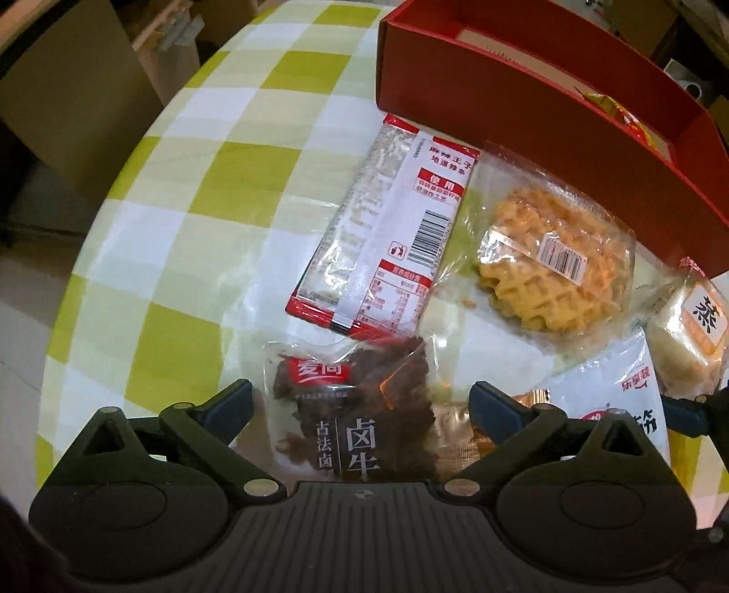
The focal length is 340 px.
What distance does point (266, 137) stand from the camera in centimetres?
18.7

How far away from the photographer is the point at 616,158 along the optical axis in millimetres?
136

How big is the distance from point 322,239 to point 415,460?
11.4 centimetres

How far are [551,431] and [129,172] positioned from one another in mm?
269

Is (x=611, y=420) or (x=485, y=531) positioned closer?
(x=485, y=531)

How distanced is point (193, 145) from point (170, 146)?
0.020 meters

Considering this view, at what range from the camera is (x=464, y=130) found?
7.17 inches

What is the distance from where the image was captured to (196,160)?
0.597 ft

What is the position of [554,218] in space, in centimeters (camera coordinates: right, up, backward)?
(10.0, 4.8, -15.3)

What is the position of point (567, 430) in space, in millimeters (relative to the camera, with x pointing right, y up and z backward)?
(59, -35, -81)

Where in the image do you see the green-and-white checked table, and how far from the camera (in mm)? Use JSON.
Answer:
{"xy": [182, 205], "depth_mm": 174}

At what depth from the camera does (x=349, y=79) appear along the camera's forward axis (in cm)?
20.4

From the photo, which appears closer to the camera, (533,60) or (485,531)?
(485,531)

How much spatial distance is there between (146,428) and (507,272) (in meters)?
0.158

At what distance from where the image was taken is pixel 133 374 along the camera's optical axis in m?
0.150

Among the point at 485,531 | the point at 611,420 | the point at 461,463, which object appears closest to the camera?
the point at 485,531

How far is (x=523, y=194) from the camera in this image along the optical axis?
16.0 centimetres

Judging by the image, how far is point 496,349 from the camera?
0.531 ft
